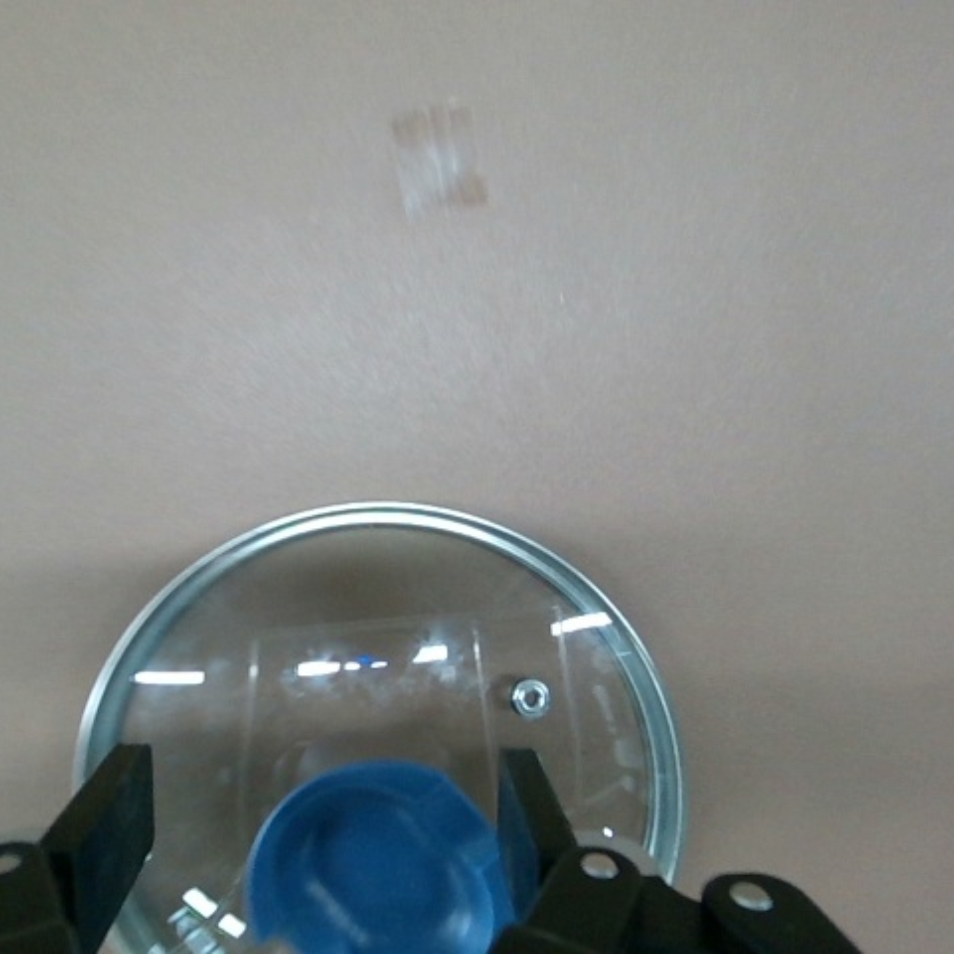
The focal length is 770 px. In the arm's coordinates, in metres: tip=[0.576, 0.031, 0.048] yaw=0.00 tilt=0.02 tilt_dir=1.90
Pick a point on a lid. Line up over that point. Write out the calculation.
Lid: pixel (348, 635)
Going straight down, the gripper lands at: (327, 767)
Gap right in the image ~ 0.003 m
Gap up in the image ~ 0.016 m
Image right, in the arm's axes = (cos(yaw), sin(yaw)) = (cos(0.00), sin(0.00)) = (1.000, 0.000)
Image up, in the arm's axes = (-sin(yaw), cos(yaw)) = (0.000, 1.000)
Move = gap right * image right + gap up * image up = 0.003 * (1.000, 0.000) + 0.016 * (0.000, 1.000) = (0.003, 0.016) m
Goal = tip + move = (0.576, 0.031) + (0.003, 0.016) = (0.579, 0.047) m
Distance to move = sqrt(0.003**2 + 0.016**2) = 0.016 m
Lined up already (within 0.02 m)? 0.016 < 0.02, so yes
